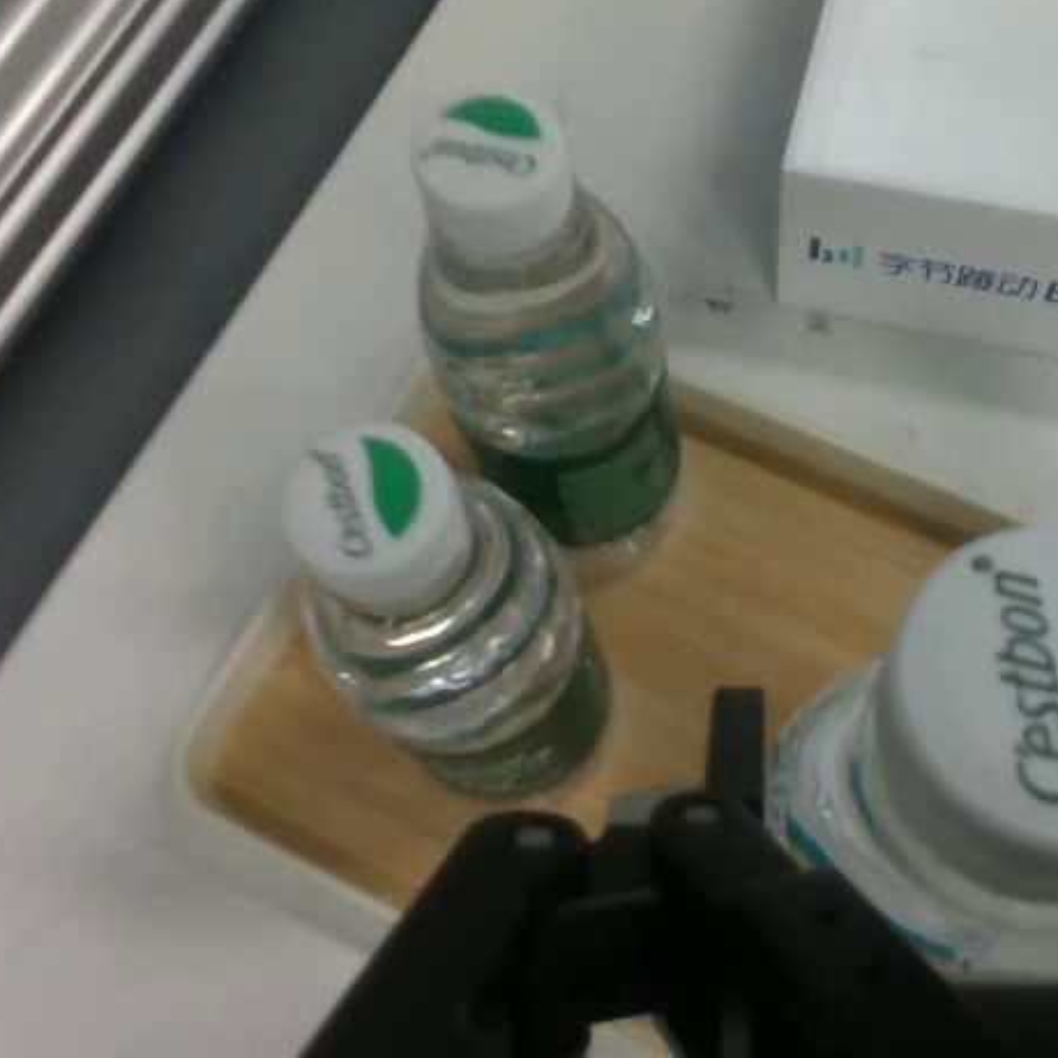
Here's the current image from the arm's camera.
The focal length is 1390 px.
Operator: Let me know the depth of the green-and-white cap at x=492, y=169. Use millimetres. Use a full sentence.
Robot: The range from the camera to the green-and-white cap at x=492, y=169 is 287 millimetres.
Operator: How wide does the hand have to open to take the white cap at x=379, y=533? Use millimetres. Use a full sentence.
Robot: The real width of the white cap at x=379, y=533 is roughly 31 millimetres.
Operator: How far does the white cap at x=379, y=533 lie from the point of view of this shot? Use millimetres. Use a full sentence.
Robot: The range from the camera to the white cap at x=379, y=533 is 253 millimetres.
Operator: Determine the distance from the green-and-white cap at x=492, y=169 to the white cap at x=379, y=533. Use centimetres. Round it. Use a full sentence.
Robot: The vector from the green-and-white cap at x=492, y=169 to the white cap at x=379, y=533 has a length of 8 centimetres.
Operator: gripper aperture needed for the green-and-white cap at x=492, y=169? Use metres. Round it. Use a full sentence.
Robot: For the green-and-white cap at x=492, y=169, the width is 0.03 metres.
